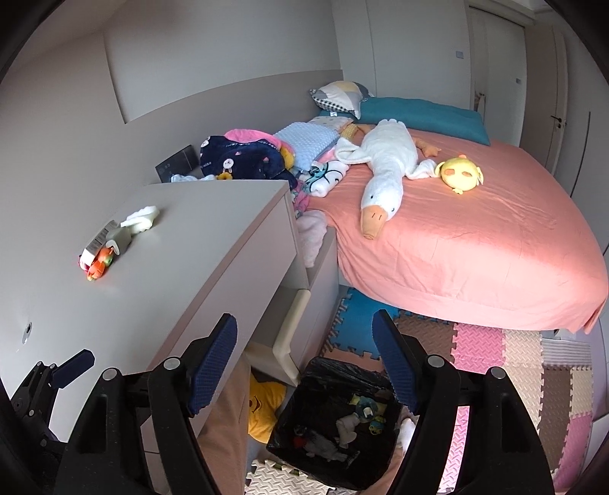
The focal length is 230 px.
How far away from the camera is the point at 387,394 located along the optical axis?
2.120 feet

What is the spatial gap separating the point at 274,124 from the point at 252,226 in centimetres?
107.2

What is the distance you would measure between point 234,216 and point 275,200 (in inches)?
3.07

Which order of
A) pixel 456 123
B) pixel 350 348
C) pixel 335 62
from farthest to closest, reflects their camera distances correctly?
pixel 335 62
pixel 456 123
pixel 350 348

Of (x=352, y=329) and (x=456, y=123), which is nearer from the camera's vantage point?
(x=352, y=329)

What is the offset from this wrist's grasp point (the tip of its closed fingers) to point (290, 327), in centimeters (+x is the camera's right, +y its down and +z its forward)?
(-3.5, 13.9, 42.6)

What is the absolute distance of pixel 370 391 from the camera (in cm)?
69.0

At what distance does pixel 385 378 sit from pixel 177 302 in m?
0.61

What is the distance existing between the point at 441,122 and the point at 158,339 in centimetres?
193.5

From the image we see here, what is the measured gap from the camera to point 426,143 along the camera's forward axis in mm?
1103

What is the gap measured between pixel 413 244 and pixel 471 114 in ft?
5.22

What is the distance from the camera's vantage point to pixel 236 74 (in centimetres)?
78.1

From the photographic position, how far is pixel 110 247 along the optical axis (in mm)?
320

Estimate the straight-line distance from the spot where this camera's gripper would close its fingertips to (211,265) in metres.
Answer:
0.20

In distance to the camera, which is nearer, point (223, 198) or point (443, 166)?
point (223, 198)

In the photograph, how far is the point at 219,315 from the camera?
0.30 m

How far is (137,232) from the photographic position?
0.38 metres

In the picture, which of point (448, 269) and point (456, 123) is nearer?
point (448, 269)

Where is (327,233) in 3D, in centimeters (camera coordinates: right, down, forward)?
(7.5, -7.7, 78.7)

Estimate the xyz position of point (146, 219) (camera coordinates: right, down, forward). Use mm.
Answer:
(-294, -68, 357)

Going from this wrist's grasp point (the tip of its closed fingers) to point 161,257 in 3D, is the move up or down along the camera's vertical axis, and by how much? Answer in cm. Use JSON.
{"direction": "up", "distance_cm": 3.4}

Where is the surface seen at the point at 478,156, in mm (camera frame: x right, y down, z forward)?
(1093, -629, 1072)

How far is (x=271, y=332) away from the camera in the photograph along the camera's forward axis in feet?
1.81

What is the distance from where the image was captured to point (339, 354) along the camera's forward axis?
0.91 m

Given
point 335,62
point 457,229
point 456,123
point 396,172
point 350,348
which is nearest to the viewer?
point 457,229

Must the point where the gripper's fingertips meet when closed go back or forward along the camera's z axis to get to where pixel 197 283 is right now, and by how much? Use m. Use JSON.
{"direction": "forward", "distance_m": 0.134}

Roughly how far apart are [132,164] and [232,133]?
13.83 inches
